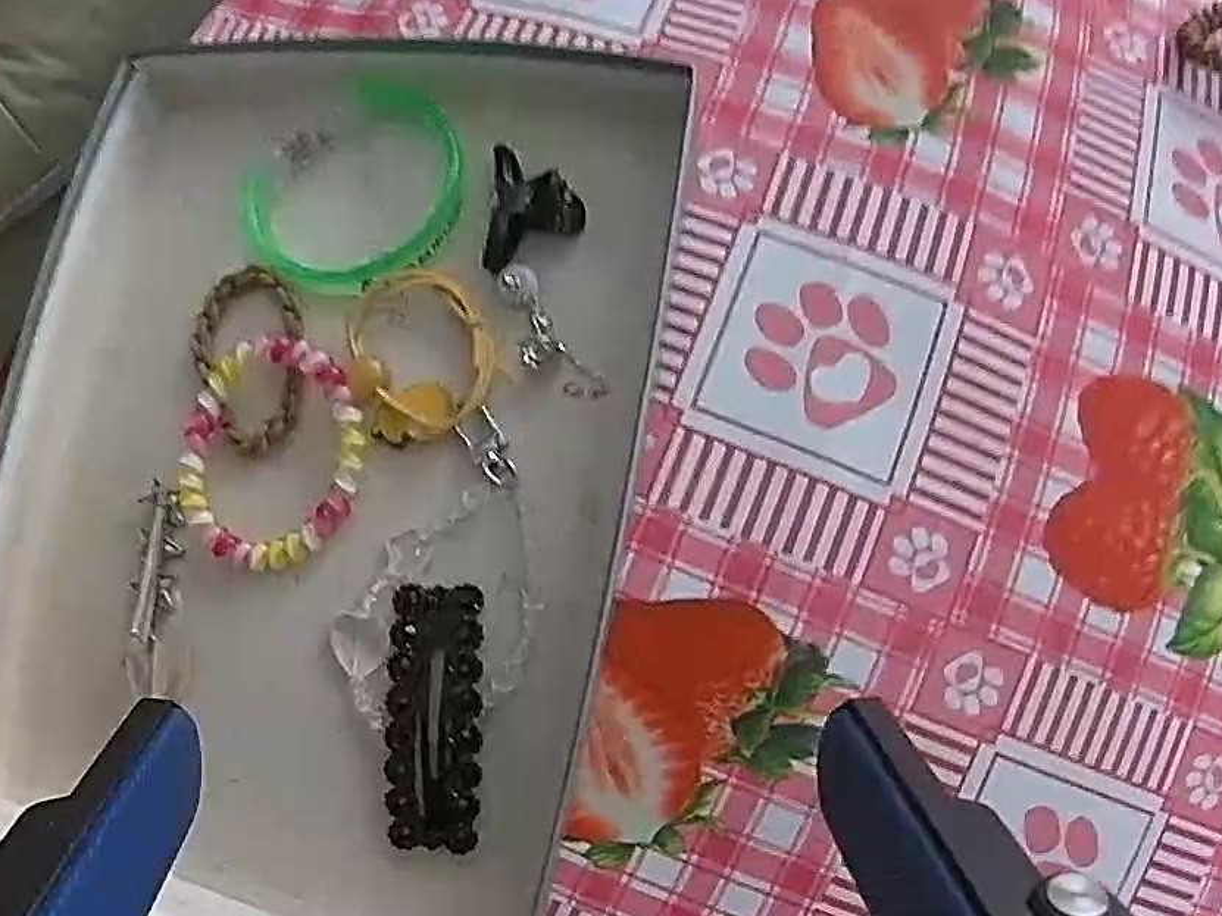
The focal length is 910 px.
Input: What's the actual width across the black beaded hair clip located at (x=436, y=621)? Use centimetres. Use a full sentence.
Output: The black beaded hair clip located at (x=436, y=621) is roughly 2.9 cm across.
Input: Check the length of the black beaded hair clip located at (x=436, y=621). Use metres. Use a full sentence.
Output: Tip to tip, the black beaded hair clip located at (x=436, y=621) measures about 0.080 m.
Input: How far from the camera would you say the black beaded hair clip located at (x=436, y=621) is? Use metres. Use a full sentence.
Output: The distance from the camera to the black beaded hair clip located at (x=436, y=621) is 0.268 m.
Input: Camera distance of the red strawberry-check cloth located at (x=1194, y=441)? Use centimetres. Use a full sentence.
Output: Relative to the camera, the red strawberry-check cloth located at (x=1194, y=441) sits at a depth of 23.5 cm.
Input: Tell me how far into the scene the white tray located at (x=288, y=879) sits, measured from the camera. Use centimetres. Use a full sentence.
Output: The white tray located at (x=288, y=879) lies at roughly 26.9 cm from the camera.
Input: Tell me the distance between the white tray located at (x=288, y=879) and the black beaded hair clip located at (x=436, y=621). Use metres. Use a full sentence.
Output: In the real scene, the white tray located at (x=288, y=879) and the black beaded hair clip located at (x=436, y=621) are separated by 0.102 m, point to point.
